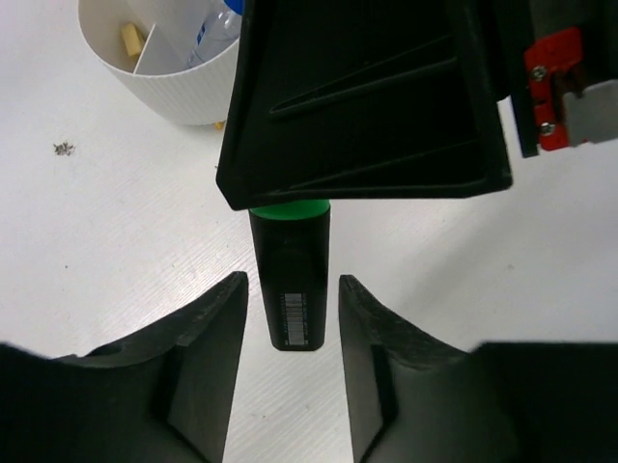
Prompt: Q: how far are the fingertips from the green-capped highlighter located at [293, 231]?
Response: ~29 millimetres.

